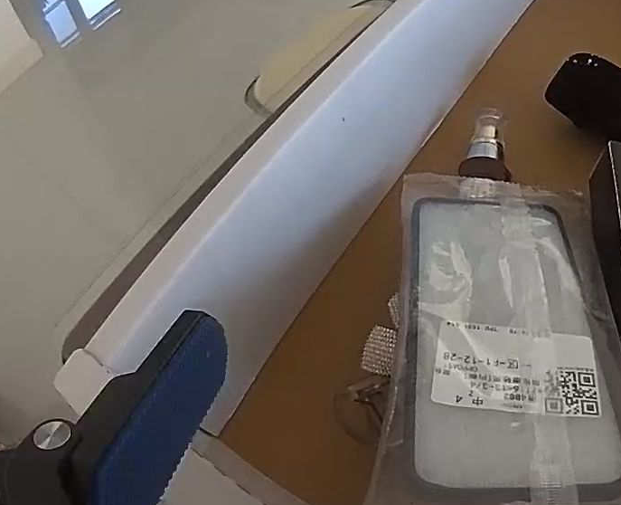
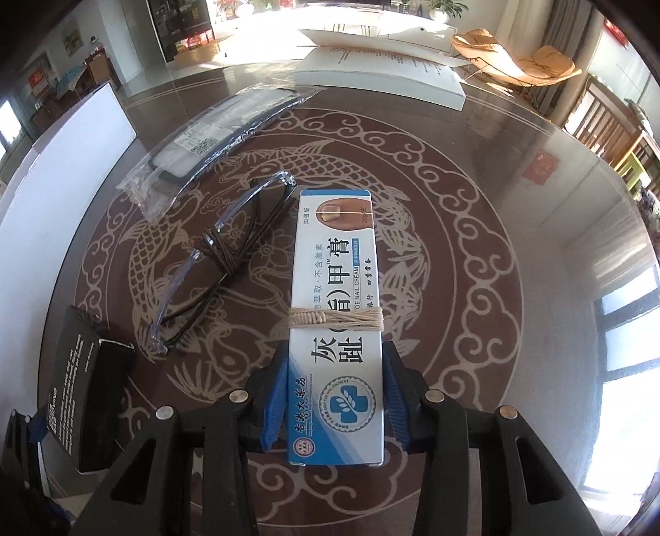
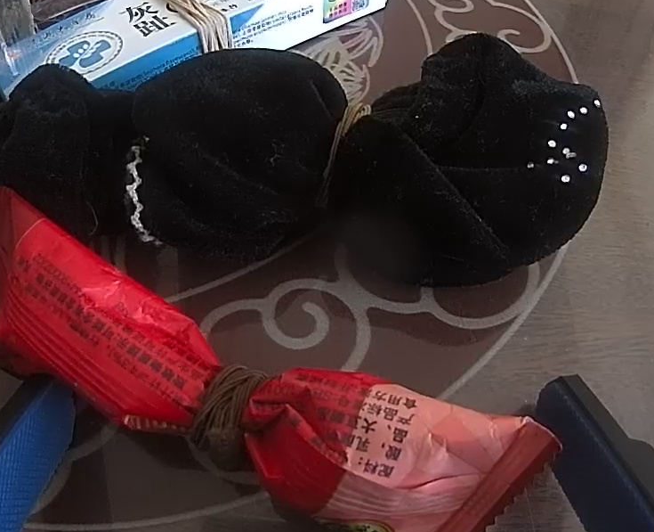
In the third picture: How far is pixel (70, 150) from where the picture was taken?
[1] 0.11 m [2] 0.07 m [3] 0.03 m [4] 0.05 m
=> [1]
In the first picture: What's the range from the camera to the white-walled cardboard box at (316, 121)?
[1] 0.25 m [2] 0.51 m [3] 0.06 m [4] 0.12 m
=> [1]
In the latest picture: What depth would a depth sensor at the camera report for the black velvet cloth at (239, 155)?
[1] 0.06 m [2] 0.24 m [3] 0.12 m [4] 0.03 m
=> [3]
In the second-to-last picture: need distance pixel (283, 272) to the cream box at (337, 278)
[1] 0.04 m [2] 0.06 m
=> [1]
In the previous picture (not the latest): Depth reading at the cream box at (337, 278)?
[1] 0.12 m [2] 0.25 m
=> [1]
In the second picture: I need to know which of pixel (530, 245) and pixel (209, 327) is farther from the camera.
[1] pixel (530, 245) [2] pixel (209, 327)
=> [1]
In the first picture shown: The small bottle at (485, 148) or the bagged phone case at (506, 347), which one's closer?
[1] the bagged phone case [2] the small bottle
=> [1]
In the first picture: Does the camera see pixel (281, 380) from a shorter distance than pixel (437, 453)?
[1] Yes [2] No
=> [2]
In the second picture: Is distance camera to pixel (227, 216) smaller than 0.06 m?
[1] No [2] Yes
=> [1]
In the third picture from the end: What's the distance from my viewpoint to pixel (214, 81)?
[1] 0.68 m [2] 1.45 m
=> [2]
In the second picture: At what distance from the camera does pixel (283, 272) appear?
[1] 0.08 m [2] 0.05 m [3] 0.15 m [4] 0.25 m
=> [3]
